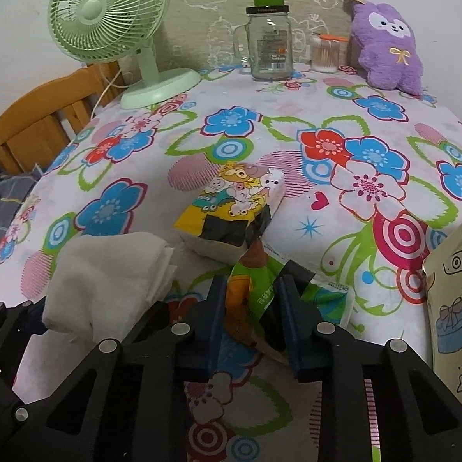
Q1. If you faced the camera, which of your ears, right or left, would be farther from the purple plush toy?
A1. Right

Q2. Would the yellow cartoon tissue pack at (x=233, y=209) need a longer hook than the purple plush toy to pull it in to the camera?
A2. No

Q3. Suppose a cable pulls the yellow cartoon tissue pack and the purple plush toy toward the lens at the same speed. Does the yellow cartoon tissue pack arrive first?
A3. Yes

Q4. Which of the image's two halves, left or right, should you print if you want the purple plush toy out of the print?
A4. Left

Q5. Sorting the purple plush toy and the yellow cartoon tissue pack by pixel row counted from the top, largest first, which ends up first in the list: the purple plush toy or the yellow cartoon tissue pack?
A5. The yellow cartoon tissue pack

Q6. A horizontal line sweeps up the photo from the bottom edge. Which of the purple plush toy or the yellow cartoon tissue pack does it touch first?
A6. The yellow cartoon tissue pack

